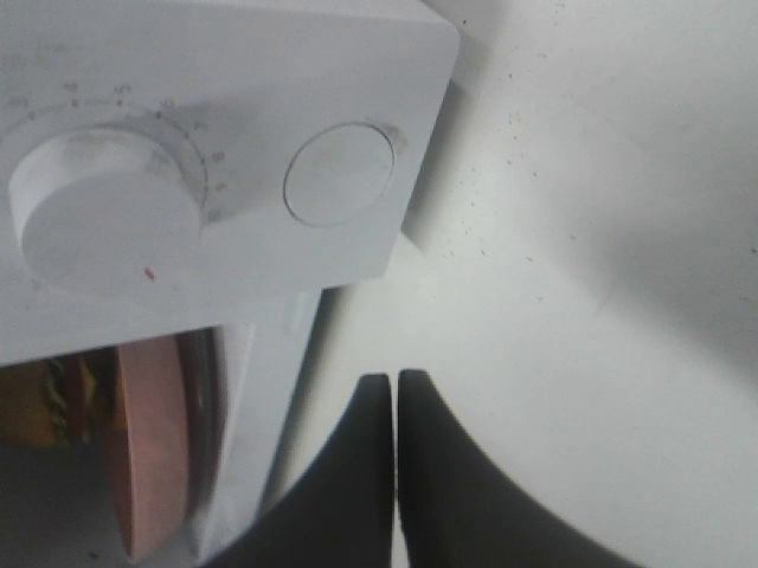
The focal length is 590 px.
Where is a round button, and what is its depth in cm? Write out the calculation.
Location: (340, 172)
Edge pixels: (290, 209), (387, 139)
Size in pixels = √((387 − 290)² + (209 − 139)²) = 120 px
Real size ≈ 3.4 cm
Distance = focal length × real size / size in pixels = 590 × 3.4 / 120 = 16.7 cm
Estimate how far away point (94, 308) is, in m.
0.161
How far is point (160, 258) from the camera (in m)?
0.139
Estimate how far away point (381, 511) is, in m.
0.071
